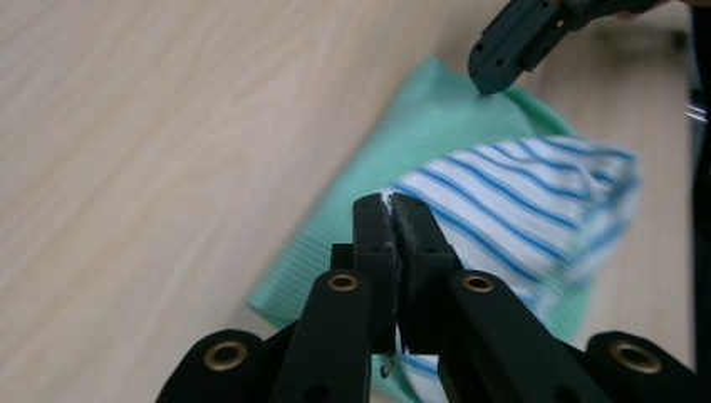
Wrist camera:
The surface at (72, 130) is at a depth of 19.6 cm.
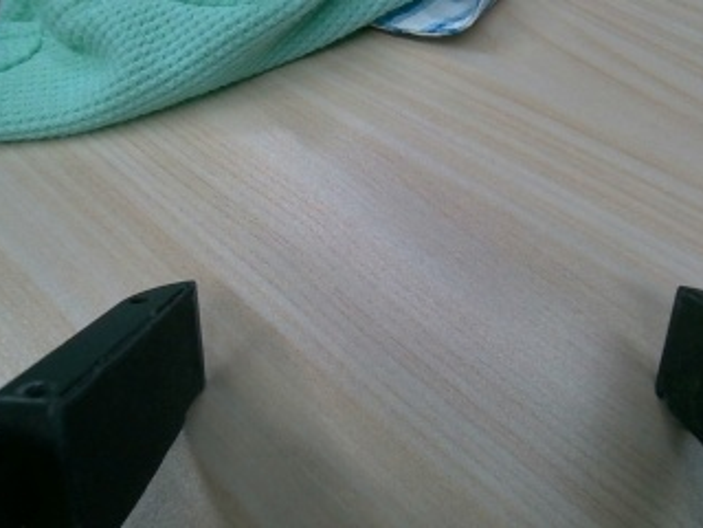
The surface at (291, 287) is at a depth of 11.1 cm.
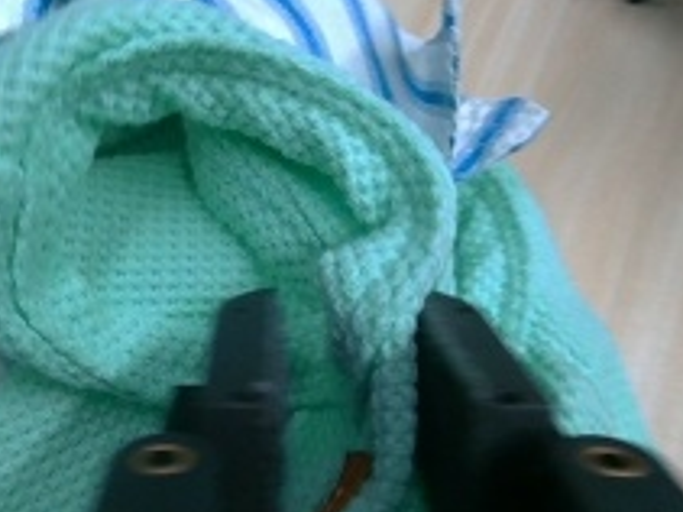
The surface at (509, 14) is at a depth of 21.6 cm.
